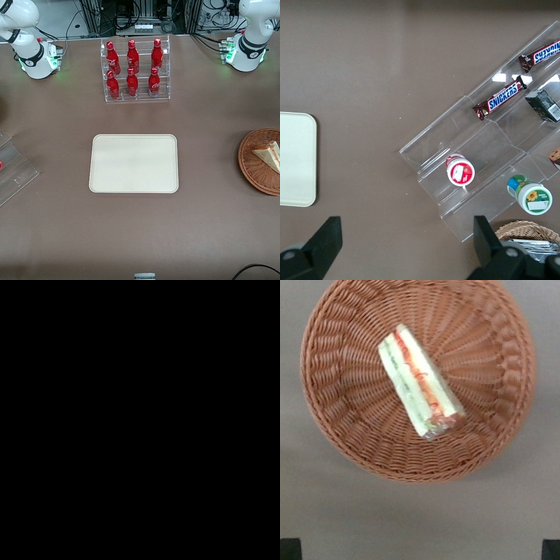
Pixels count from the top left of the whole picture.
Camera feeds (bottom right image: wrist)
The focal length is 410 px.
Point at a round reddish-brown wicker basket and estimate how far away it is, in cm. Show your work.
Location: (336, 419)
Edge pixels: (300, 366), (534, 366)
Span in the image = 534 - 300 = 234 px
Physical span ≈ 29.2 cm
Depth = focal length * physical span / span in the image = 410 * 29.2 / 234 = 51.2 cm
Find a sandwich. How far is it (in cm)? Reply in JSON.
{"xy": [420, 381], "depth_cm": 47.4}
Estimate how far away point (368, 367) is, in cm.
55.2
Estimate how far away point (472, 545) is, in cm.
63.1
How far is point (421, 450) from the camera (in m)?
0.57
